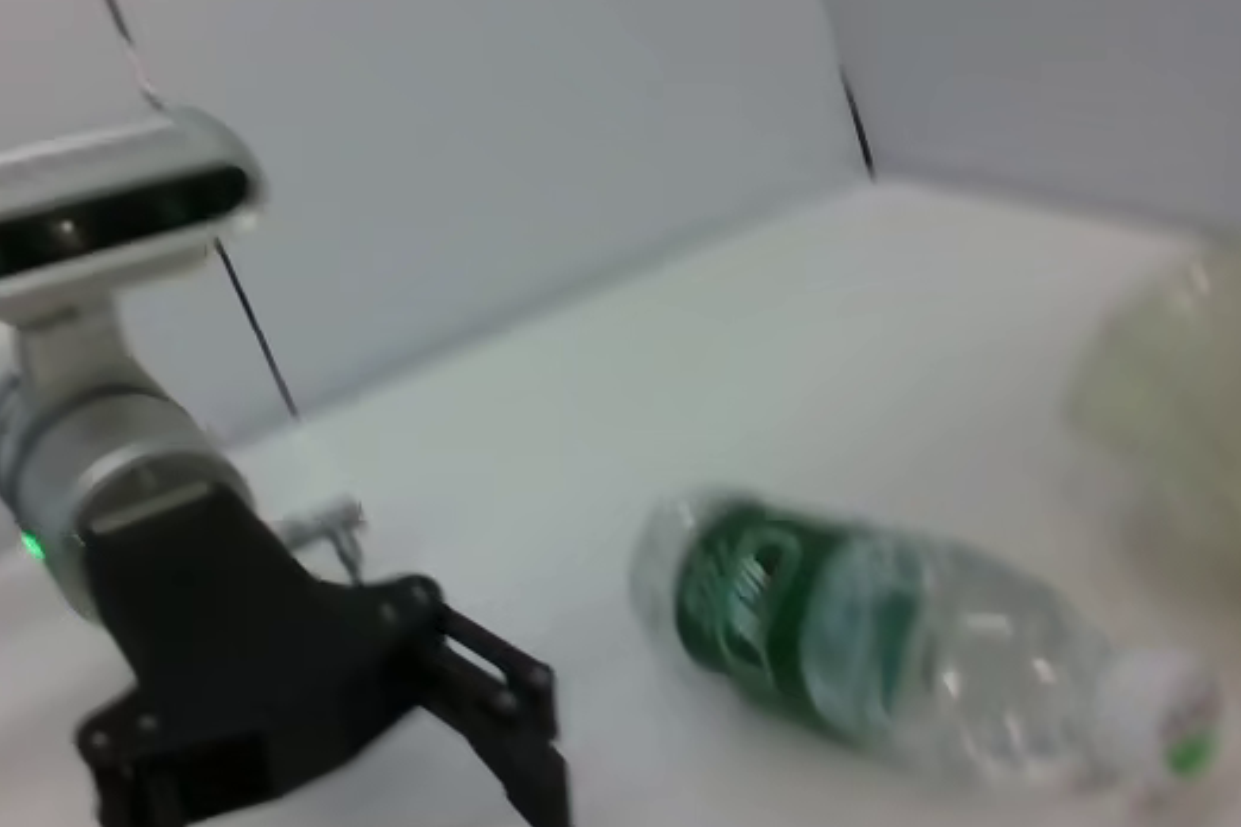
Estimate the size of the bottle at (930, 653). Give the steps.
Physical size ~ 17.8 cm
Edges: (640, 546), (1211, 757)
Size in pixels = sqrt((1211 - 640)**2 + (757 - 546)**2) = 609 px
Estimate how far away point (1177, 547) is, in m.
0.456
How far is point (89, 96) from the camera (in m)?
0.795
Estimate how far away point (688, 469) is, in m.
0.625
